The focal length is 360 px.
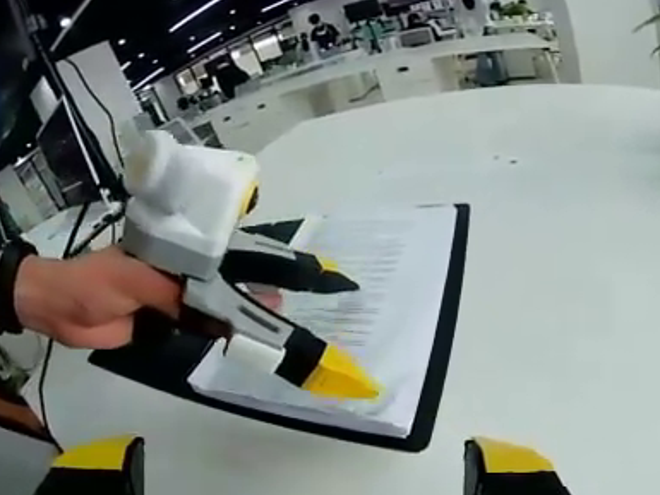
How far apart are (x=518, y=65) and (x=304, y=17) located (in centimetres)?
336.1

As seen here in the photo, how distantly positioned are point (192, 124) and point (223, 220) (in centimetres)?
354.9

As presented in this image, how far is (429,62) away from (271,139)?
135.8 cm

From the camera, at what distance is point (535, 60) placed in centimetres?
372.5

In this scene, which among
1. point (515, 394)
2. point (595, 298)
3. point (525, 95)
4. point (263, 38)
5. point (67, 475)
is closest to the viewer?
point (67, 475)

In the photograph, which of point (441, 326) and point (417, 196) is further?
point (417, 196)

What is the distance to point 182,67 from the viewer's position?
16.312ft

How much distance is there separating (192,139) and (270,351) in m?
3.376

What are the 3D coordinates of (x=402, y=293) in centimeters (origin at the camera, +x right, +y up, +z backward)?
(6.7, -4.2, -33.0)

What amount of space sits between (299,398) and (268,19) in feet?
20.311

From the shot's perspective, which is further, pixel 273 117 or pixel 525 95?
pixel 273 117

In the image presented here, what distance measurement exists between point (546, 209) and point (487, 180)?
114 millimetres

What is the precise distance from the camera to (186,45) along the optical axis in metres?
4.840

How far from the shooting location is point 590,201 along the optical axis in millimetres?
361

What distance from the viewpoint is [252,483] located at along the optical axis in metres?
0.218

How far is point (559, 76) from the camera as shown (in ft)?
7.333

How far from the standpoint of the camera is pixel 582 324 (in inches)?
9.37

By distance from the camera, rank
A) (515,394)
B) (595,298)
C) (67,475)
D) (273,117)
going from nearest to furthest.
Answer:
(67,475), (515,394), (595,298), (273,117)

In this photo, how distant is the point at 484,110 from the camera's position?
75.6 centimetres

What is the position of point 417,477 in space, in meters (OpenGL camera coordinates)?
(0.059, -0.142, -0.191)

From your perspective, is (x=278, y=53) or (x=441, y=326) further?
(x=278, y=53)

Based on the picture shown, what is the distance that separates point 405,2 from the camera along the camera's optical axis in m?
4.091

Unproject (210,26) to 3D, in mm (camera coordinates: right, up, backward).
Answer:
(-1804, 3633, -4827)
